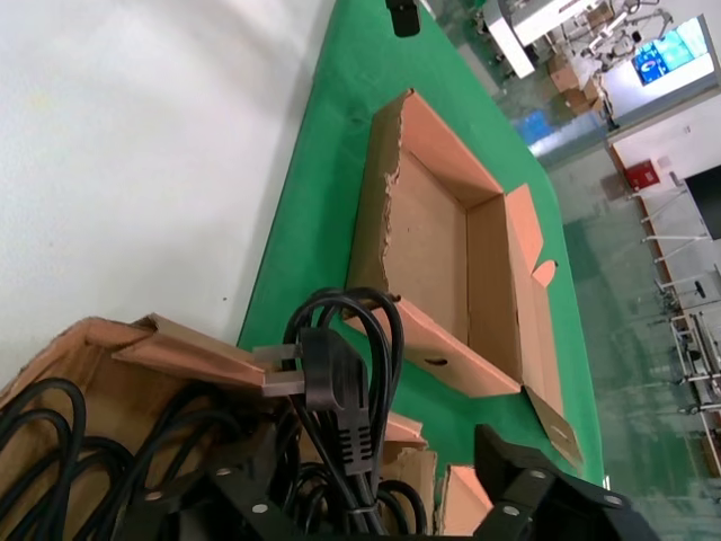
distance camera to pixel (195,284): 25.4 centimetres.
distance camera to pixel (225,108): 32.4 centimetres.
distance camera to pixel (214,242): 27.4 centimetres.
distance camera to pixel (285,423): 22.6 centimetres.
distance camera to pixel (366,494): 19.9 centimetres.
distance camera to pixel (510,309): 43.0 centimetres.
